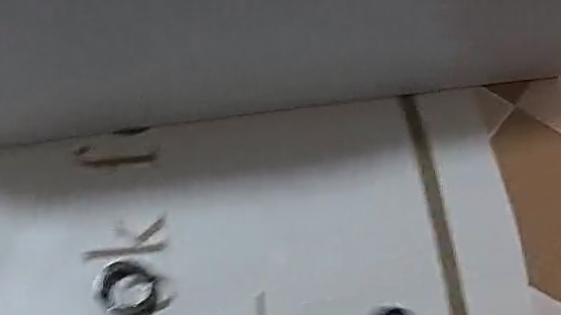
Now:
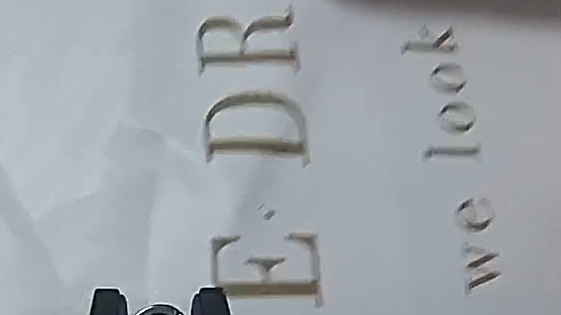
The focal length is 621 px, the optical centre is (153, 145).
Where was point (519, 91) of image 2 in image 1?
[266, 290]
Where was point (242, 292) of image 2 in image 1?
out of view
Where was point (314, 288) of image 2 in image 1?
out of view
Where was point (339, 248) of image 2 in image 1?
out of view
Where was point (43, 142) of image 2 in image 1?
out of view
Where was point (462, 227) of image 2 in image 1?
out of view
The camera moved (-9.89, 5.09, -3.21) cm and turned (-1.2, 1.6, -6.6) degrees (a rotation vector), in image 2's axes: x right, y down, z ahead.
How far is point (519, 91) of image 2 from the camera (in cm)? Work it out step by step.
Match in image 1: (266, 290)
Lens distortion: too large to triangulate
Depth ≈ 17.4 cm
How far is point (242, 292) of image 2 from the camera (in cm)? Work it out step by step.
Match in image 1: out of view, so can't triangulate
Depth ≈ 14.7 cm
